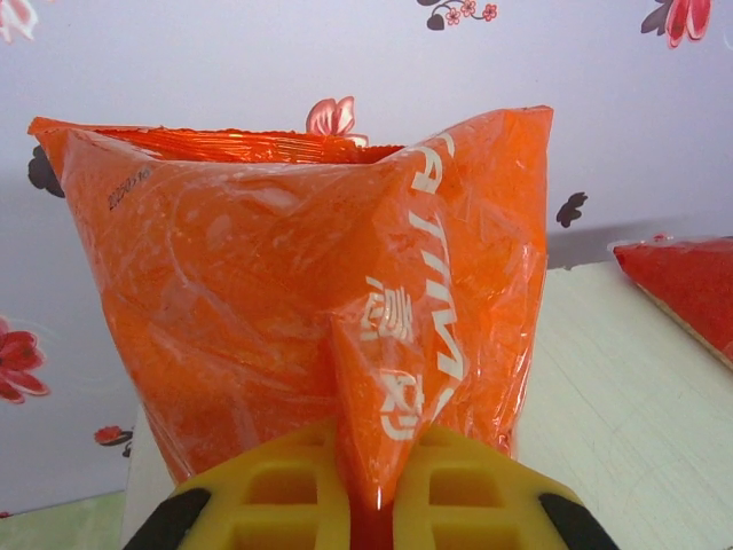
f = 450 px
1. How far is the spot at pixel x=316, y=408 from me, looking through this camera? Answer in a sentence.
I'd say 3.4 inches.
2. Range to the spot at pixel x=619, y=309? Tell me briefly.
Around 12.4 inches.
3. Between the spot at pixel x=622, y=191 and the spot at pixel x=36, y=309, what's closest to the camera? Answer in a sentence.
That's the spot at pixel x=36, y=309.
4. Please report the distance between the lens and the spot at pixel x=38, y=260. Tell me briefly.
Maybe 14.3 inches.
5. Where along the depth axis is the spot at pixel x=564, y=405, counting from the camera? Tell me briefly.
9.7 inches.
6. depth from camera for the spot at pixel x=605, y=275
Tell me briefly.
About 13.7 inches.
